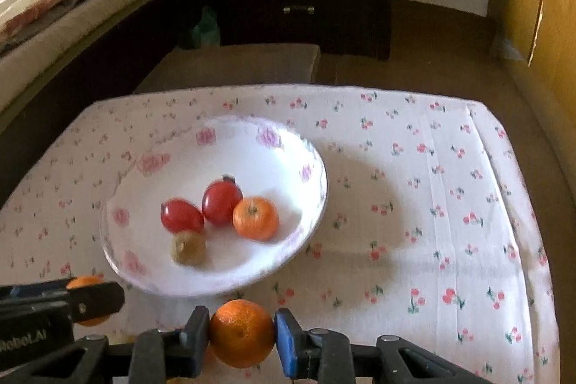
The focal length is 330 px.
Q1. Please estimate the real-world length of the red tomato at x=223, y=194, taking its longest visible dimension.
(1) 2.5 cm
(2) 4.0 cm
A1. 2

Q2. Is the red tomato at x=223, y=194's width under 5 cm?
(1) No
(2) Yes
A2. 2

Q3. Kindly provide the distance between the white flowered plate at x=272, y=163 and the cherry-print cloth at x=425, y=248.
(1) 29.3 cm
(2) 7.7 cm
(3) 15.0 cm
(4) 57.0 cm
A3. 3

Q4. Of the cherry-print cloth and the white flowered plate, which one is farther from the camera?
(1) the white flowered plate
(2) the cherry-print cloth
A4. 1

